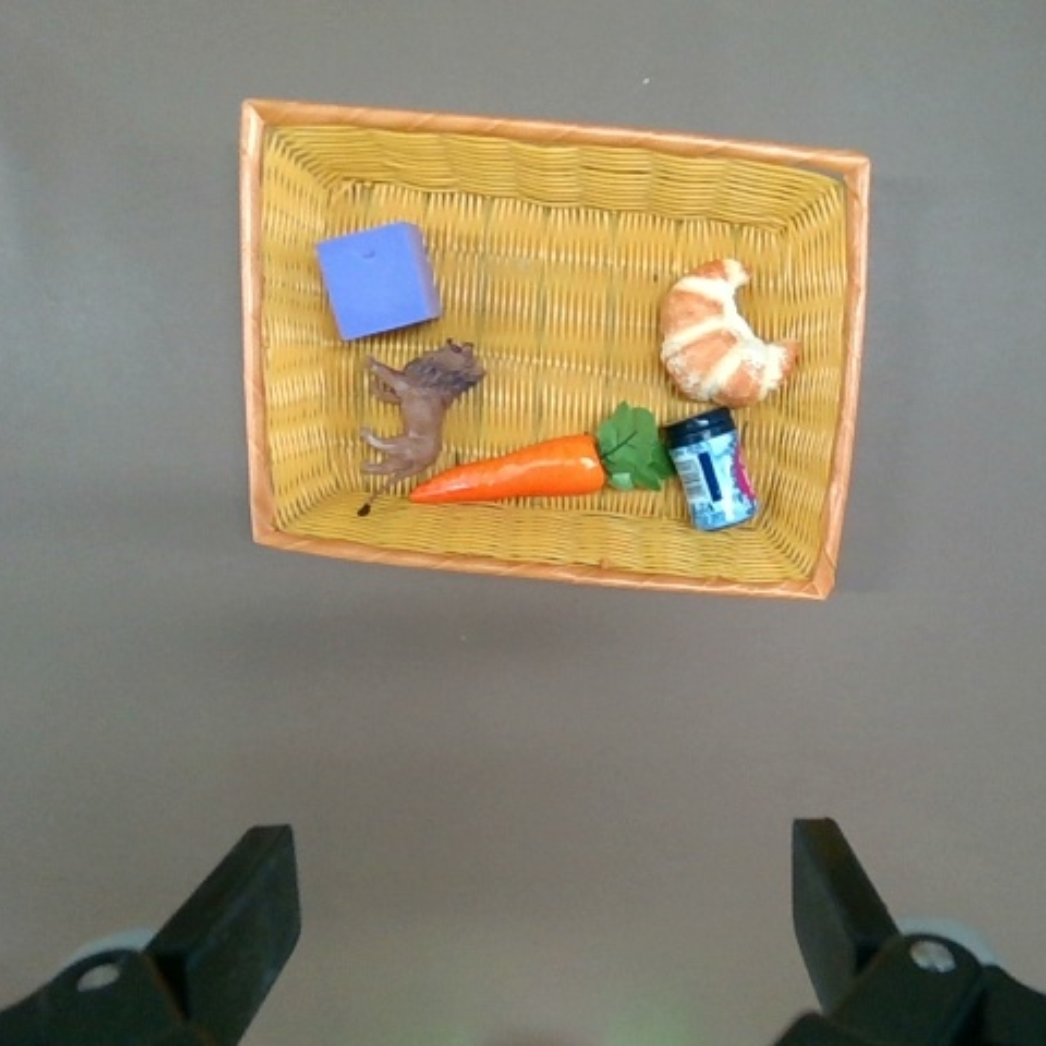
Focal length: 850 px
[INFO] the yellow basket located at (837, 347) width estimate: 398 mm
